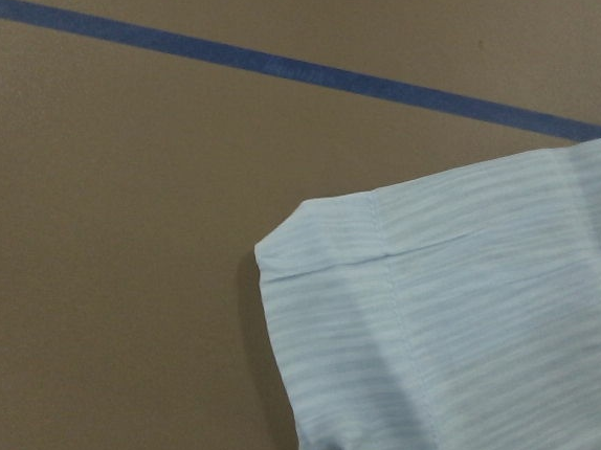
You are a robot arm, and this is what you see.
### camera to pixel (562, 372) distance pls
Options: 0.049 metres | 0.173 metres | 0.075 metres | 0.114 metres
0.173 metres

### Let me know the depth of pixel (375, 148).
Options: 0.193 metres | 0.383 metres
0.193 metres

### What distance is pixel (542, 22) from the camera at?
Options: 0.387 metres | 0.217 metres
0.217 metres

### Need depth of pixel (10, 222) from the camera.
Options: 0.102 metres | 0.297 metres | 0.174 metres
0.174 metres

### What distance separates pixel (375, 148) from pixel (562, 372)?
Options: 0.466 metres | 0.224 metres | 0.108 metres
0.108 metres

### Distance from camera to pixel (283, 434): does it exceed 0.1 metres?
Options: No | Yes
Yes

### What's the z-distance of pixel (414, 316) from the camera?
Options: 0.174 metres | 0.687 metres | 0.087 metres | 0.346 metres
0.174 metres

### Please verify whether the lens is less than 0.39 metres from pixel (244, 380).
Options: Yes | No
Yes

